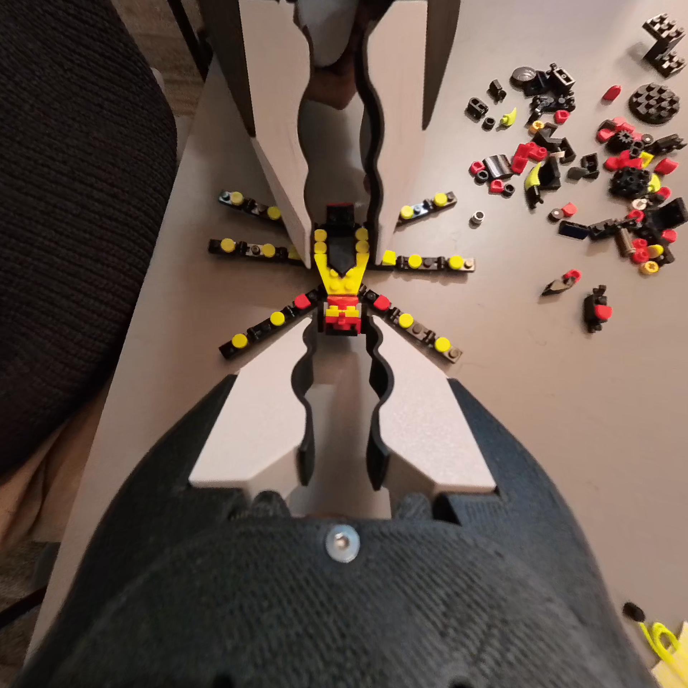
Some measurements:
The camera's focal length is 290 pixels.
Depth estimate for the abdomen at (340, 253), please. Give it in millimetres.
161

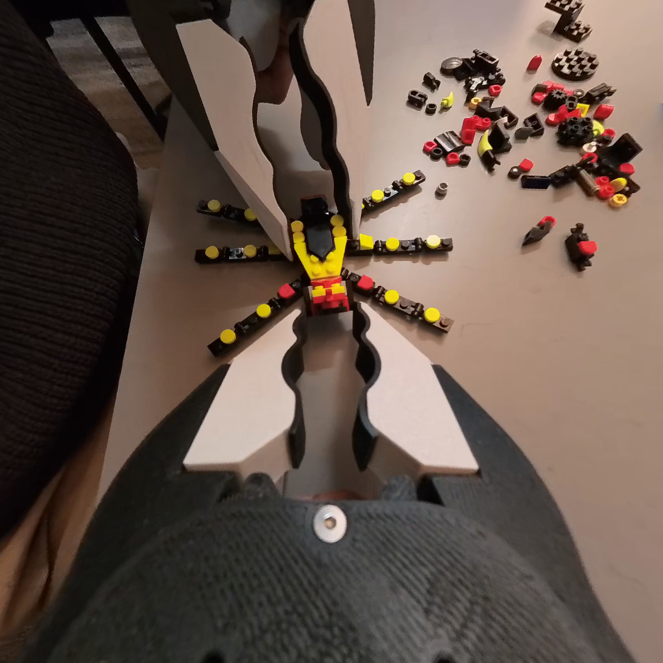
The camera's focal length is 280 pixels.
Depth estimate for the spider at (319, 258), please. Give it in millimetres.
156

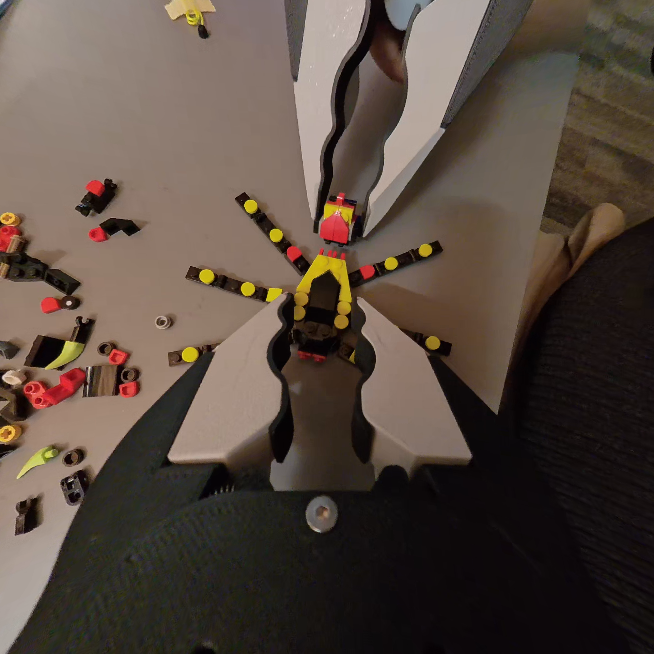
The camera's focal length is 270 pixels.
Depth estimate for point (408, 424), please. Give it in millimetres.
71

